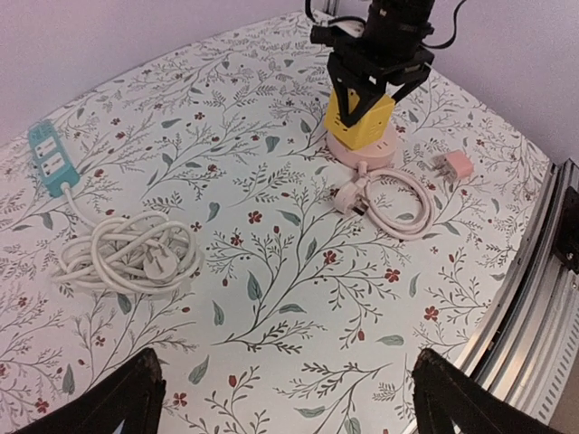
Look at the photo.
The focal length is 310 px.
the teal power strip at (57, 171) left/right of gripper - left
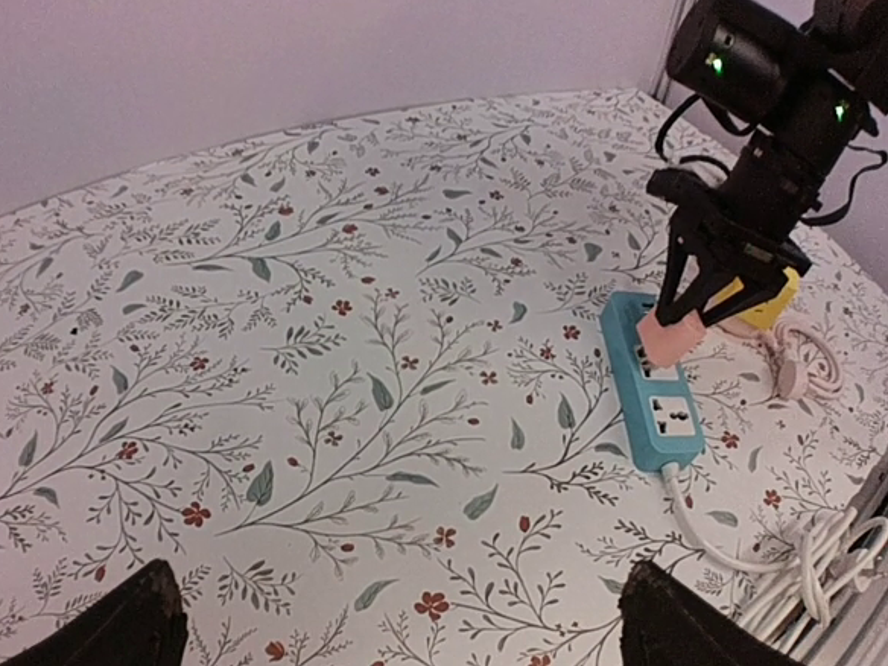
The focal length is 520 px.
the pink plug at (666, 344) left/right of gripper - right
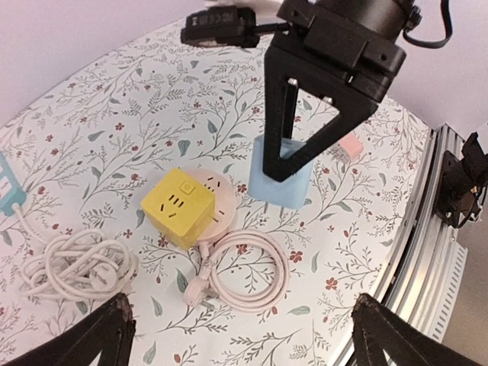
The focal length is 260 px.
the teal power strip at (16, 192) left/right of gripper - left
